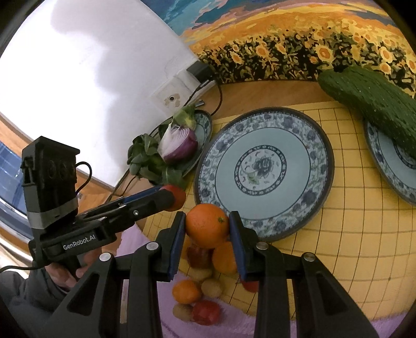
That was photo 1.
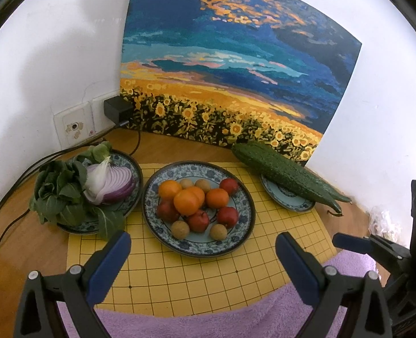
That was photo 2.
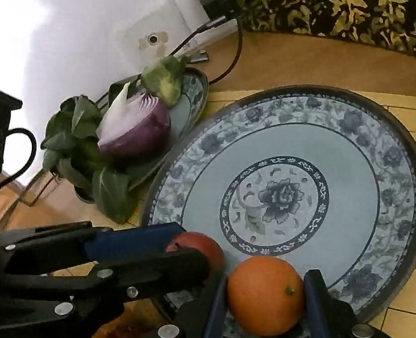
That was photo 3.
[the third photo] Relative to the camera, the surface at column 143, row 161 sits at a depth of 22.8 cm.
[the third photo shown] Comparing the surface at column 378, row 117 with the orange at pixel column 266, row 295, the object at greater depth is the surface at column 378, row 117.
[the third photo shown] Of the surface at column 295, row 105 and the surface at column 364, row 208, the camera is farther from the surface at column 295, row 105.
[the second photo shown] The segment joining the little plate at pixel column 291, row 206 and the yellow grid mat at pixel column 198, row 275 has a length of 22.2 cm.
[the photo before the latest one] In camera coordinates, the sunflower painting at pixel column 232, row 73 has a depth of 30.2 cm.
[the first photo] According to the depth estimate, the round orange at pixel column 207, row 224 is 10.4 cm from the camera.
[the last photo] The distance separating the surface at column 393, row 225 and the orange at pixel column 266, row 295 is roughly 7.2 cm.
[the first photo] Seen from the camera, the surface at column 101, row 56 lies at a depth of 23.1 cm.
